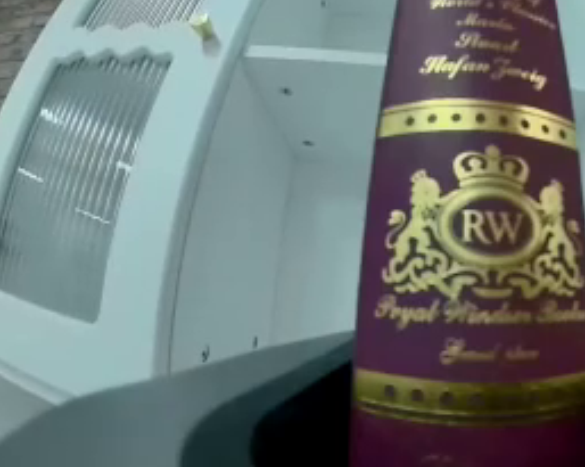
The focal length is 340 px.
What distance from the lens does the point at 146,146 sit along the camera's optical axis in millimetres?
312

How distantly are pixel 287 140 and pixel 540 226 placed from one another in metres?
0.460

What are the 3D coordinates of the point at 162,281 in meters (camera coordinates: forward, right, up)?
(0.283, -0.097, -0.036)

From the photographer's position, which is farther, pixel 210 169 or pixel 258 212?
pixel 258 212

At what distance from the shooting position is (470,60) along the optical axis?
7.3cm

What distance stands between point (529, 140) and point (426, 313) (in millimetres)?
48

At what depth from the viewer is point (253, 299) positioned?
0.449 m

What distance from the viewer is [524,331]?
0.060 meters

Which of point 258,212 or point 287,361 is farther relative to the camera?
point 258,212

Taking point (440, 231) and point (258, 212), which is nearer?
point (440, 231)

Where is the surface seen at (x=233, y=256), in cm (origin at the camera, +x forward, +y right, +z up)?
(38.8, -6.0, -2.3)

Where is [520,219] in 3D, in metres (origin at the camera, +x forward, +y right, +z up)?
(0.063, 0.047, 0.001)

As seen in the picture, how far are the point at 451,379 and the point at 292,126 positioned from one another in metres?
0.428

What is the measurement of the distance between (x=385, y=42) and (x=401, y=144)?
591 millimetres

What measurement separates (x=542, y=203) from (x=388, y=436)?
0.213ft

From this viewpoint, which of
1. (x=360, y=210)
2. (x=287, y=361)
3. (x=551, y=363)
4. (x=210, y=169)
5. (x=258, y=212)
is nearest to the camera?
(x=551, y=363)

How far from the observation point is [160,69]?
342 mm

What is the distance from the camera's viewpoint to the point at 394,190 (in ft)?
0.263

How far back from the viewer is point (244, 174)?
1.281 feet

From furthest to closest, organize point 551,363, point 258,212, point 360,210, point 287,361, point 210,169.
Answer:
point 360,210 → point 258,212 → point 210,169 → point 287,361 → point 551,363

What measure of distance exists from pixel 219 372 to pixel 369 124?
0.374 m

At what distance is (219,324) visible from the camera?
0.364 meters

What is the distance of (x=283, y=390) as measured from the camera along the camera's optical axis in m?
0.080
